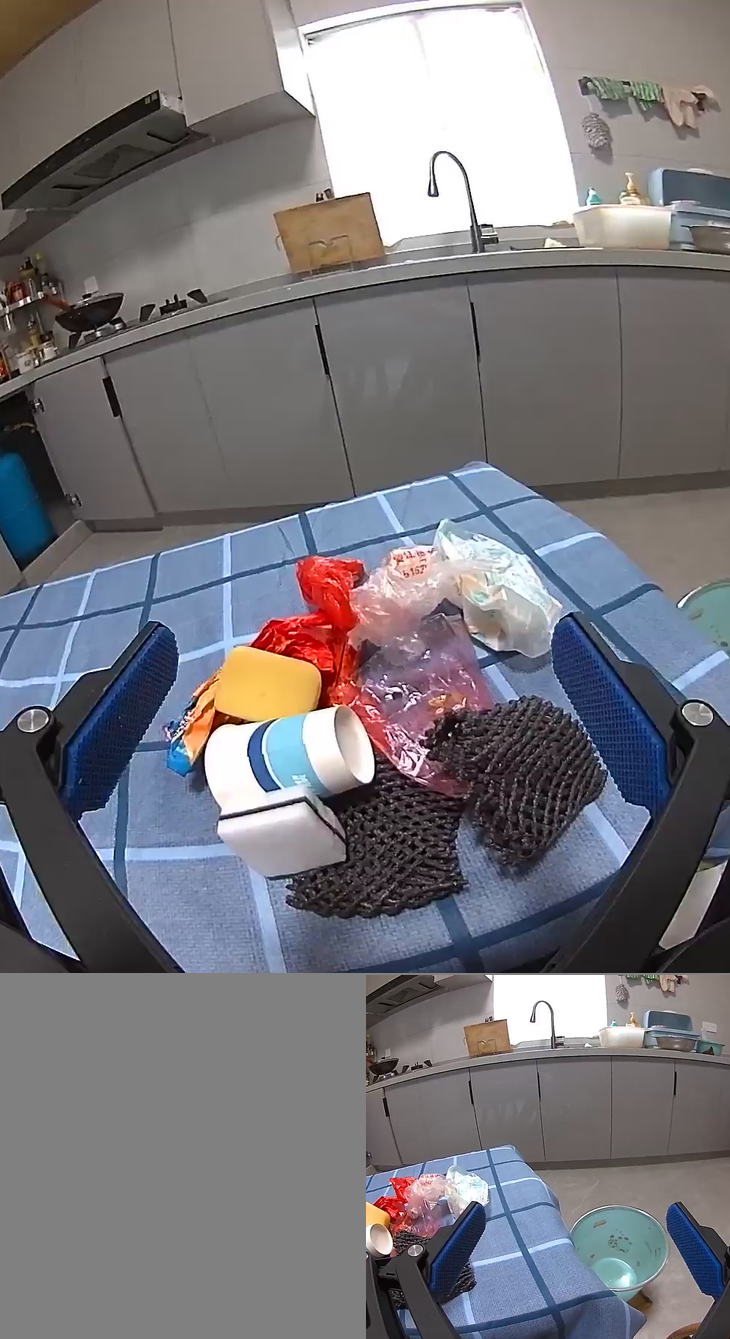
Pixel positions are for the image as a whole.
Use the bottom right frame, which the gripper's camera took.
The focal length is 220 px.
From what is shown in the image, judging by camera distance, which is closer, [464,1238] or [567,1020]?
[464,1238]

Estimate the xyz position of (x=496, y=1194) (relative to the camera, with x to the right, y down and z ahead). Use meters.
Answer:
(-0.111, 0.081, 0.469)

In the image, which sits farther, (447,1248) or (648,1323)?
(648,1323)

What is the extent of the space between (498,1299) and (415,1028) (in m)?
2.336

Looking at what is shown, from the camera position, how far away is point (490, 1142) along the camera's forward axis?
1451 mm

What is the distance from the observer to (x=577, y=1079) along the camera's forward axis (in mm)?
1218

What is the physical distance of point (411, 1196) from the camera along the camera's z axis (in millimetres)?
362

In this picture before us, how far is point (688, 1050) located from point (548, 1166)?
1227 millimetres

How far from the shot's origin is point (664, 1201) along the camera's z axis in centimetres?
108.6

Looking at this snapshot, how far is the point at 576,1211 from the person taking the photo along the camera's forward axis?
1134 mm

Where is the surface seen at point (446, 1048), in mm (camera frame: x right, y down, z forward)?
(-959, -953, 1704)

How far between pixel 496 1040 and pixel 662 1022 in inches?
49.98

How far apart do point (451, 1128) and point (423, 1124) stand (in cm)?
25.7

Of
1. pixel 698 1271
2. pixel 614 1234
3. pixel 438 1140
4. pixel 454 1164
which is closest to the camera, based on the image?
pixel 698 1271

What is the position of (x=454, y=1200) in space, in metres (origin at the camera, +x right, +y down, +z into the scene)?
(-0.167, 0.079, 0.368)

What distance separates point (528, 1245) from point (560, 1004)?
180.1 centimetres

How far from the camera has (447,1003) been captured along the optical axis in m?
1.516

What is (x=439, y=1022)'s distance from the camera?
1601 mm

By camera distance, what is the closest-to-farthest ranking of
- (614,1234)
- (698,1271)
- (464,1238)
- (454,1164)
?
(698,1271)
(464,1238)
(614,1234)
(454,1164)

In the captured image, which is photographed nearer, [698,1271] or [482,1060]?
[698,1271]

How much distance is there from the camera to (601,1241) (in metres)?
0.570

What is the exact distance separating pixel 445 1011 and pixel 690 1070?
2.053m

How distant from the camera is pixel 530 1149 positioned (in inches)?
57.06
